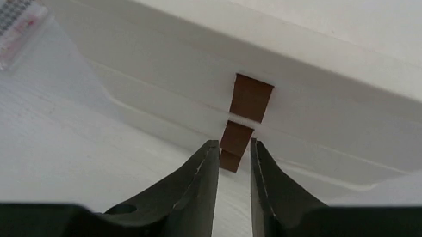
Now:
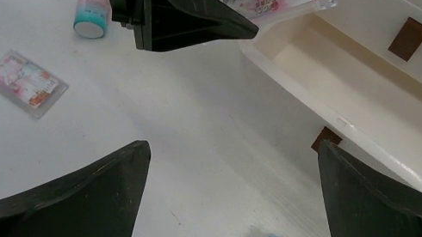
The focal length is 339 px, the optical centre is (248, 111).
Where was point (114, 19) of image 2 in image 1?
moved
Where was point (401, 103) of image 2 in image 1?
hidden
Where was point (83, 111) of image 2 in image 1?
out of view
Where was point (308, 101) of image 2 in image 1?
out of view
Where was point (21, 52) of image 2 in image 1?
out of view
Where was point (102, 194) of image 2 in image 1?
on the gripper
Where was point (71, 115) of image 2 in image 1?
out of view
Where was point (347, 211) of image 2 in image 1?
on the gripper
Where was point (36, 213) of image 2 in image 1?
on the gripper
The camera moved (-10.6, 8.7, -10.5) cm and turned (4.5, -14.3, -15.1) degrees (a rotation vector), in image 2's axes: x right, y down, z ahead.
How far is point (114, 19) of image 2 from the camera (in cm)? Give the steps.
Match in image 1: it moved, so can't triangulate
Depth ≈ 21.7 cm
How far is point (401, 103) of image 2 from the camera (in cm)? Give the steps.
Match in image 1: hidden, so can't triangulate
Depth ≈ 36.6 cm
